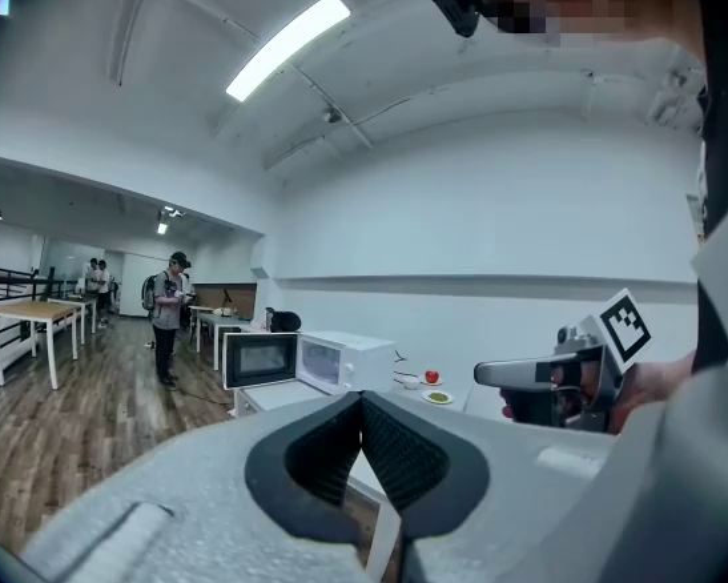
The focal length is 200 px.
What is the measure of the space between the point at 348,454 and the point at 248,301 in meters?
3.875

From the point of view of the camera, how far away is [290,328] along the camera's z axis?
1.409 m

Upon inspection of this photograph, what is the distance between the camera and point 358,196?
2.167 metres

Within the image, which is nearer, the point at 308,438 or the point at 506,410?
the point at 308,438

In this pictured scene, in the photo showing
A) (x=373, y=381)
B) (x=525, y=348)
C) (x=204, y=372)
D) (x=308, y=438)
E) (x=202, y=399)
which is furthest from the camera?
(x=204, y=372)

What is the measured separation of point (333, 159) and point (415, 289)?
2.155 meters

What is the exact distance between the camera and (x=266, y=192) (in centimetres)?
285.7

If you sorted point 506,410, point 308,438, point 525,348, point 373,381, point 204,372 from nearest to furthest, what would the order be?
point 308,438 → point 506,410 → point 373,381 → point 525,348 → point 204,372

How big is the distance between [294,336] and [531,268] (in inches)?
64.66

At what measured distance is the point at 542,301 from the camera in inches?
48.62

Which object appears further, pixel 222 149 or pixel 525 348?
pixel 222 149

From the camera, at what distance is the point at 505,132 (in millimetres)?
1321

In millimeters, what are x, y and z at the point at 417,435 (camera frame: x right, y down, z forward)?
(20, 54, 64)

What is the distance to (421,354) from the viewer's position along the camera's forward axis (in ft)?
5.664

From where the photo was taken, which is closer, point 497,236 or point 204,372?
point 497,236

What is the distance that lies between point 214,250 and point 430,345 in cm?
507.9

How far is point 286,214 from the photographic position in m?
2.941

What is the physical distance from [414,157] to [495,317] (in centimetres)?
171.7

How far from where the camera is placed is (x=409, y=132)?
1875 mm

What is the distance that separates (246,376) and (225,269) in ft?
13.130

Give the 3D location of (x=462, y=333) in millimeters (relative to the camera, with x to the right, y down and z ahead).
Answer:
(818, 350, 1554)

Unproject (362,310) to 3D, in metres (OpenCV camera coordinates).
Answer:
(-0.015, 0.206, 2.136)

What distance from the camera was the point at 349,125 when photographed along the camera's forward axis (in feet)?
5.911
